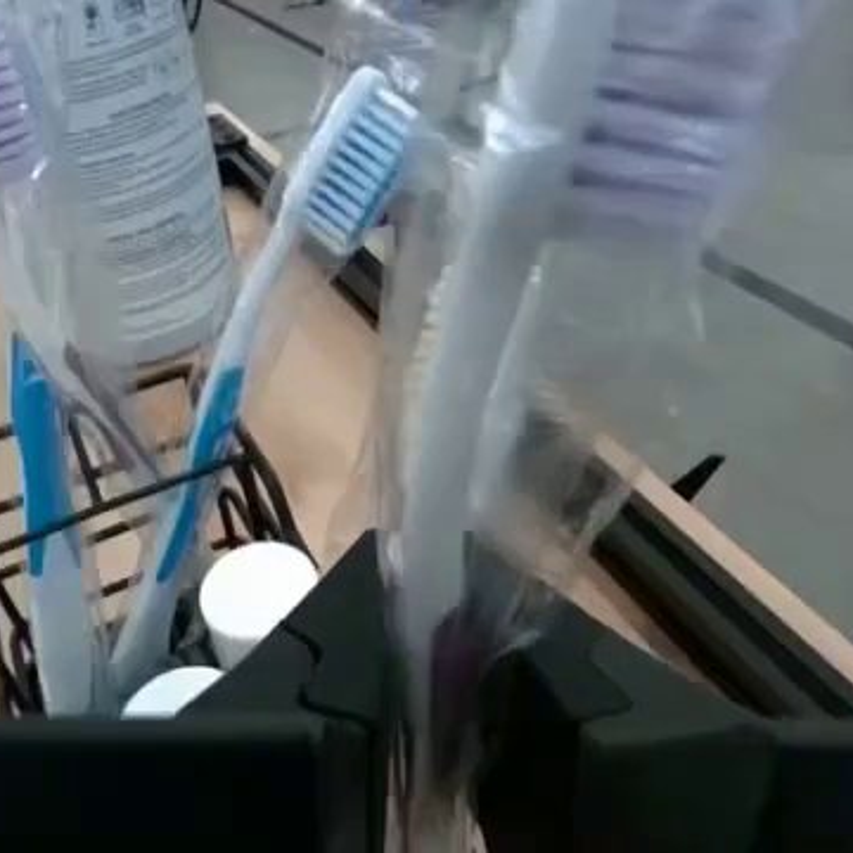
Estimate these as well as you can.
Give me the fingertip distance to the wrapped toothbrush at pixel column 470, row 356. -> 4.8 centimetres
